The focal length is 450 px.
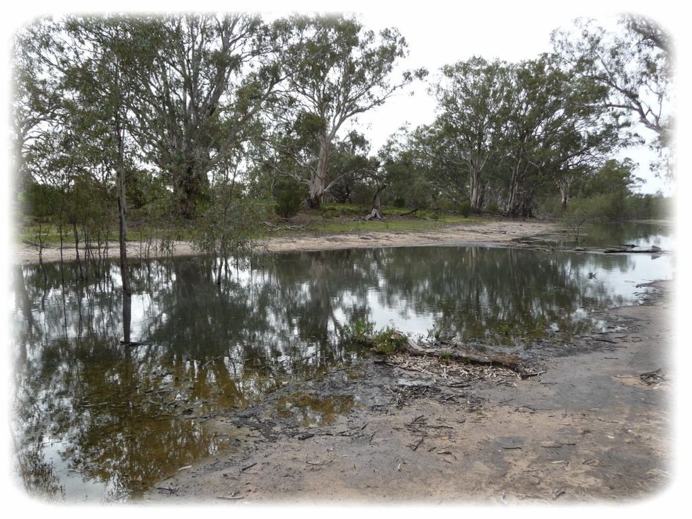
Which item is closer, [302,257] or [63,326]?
[63,326]

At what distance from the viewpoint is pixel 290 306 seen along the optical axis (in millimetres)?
11133

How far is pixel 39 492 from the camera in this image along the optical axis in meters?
3.65

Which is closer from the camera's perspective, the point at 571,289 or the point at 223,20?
the point at 571,289

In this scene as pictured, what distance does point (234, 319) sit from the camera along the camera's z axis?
9.91m

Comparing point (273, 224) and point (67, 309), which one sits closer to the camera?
point (67, 309)

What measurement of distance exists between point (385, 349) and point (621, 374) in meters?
3.21

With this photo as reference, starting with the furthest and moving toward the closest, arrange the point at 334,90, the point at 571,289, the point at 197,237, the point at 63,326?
1. the point at 334,90
2. the point at 197,237
3. the point at 571,289
4. the point at 63,326

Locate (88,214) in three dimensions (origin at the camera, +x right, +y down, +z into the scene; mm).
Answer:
(-8129, -1414, 14305)

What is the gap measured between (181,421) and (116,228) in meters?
20.1

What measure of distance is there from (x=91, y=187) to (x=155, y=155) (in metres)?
7.42

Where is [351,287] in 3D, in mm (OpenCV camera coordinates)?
(174, 841, 13695)

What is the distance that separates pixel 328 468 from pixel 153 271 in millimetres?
14314

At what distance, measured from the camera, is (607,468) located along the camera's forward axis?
3717mm

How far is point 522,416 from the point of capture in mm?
4746

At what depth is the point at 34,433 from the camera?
4.65 metres

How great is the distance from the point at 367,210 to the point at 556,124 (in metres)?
22.5

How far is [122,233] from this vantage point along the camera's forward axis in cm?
1176

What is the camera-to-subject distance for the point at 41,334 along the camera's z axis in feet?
28.0

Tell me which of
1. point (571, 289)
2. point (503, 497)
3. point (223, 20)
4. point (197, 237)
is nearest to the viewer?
point (503, 497)

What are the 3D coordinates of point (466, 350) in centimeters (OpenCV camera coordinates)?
(184, 139, 691)

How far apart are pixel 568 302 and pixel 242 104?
41.0ft

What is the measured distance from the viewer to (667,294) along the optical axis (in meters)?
11.5
